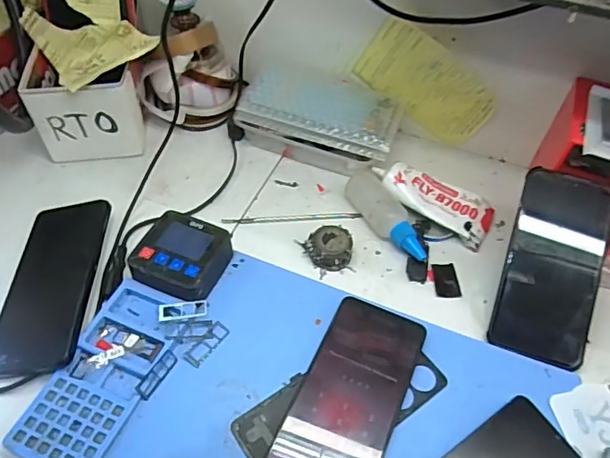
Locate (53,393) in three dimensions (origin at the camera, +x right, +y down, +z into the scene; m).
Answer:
(-0.188, 0.123, 0.378)

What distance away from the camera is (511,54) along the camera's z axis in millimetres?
538

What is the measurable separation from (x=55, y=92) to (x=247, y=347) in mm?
310

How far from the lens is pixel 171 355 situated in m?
0.40

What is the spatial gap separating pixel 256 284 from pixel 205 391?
0.11m

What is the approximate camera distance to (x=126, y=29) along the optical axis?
0.53 metres

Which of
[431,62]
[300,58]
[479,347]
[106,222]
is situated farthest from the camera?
[300,58]

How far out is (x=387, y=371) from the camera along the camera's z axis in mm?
391

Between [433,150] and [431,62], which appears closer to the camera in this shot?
[431,62]

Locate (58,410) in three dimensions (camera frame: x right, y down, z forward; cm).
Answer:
(-18.0, 13.3, 37.0)

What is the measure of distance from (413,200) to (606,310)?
0.20 metres

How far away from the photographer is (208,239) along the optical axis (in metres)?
0.44

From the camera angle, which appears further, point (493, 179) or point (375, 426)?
point (493, 179)

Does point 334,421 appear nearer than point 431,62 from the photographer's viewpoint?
Yes

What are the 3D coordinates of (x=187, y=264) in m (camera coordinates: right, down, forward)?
(-0.099, 0.030, 0.427)

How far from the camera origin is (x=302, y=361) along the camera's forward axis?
403 millimetres

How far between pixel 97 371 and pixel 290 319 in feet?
0.52

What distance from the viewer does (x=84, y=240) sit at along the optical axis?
45.4 centimetres

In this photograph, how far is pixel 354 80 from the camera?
58.0cm

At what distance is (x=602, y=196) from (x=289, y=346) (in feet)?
1.00

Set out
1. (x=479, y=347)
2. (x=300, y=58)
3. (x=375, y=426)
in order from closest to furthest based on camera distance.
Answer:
1. (x=375, y=426)
2. (x=479, y=347)
3. (x=300, y=58)

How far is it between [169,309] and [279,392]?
0.12 m

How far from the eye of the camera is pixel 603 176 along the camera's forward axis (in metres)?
0.45
